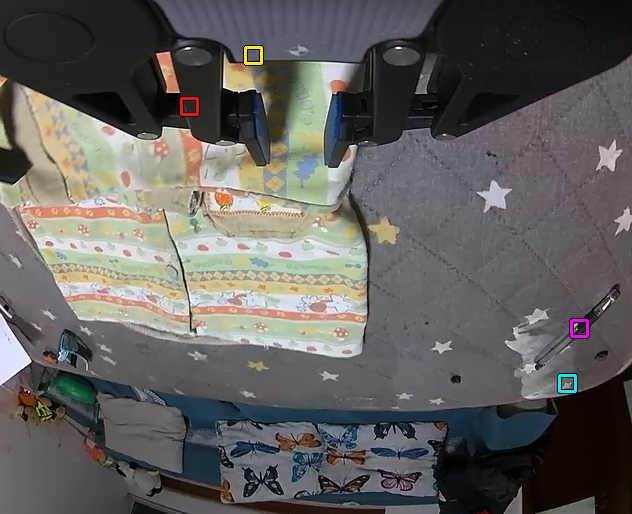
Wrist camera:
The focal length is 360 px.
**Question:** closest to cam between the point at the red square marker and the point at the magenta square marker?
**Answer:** point at the red square marker

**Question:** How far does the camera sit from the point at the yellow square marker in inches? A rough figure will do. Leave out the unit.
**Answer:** 2

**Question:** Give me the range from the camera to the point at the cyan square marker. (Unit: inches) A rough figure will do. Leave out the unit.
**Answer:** 16

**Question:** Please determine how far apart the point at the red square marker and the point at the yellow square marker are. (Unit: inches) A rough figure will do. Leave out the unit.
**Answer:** 1

